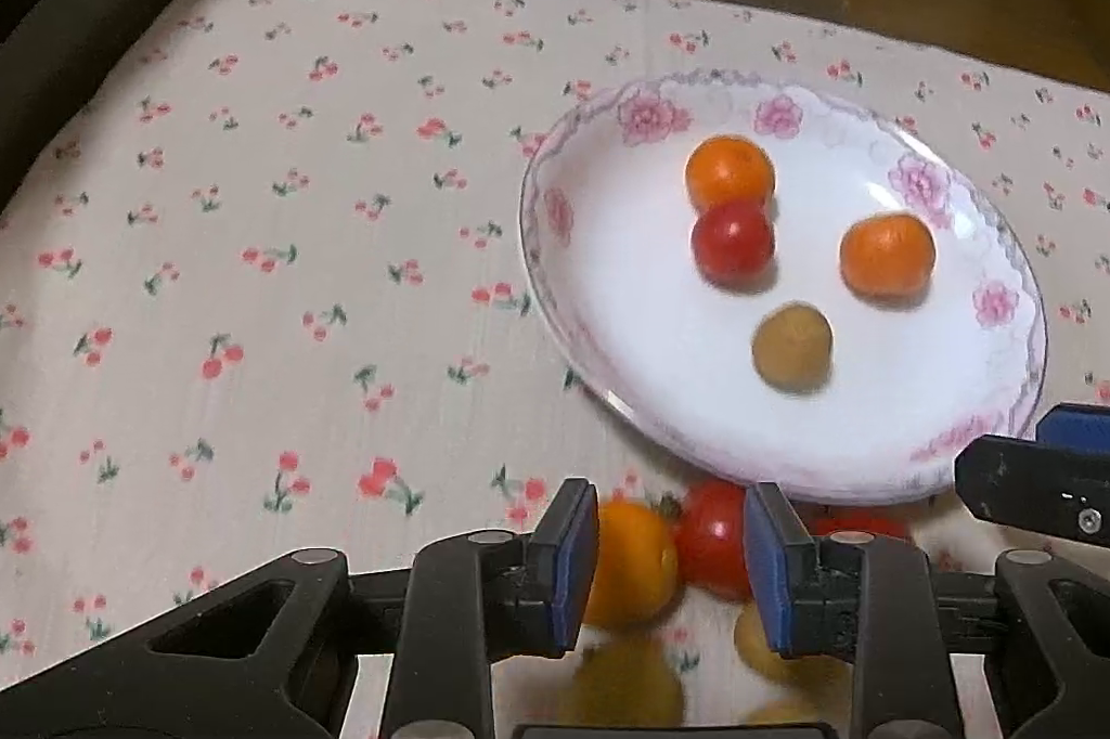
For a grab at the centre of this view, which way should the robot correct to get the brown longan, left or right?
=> Right.
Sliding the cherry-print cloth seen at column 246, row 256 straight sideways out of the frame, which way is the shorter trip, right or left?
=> Left.
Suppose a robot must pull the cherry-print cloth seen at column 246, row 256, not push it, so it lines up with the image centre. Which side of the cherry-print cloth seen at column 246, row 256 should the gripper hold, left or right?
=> Right.
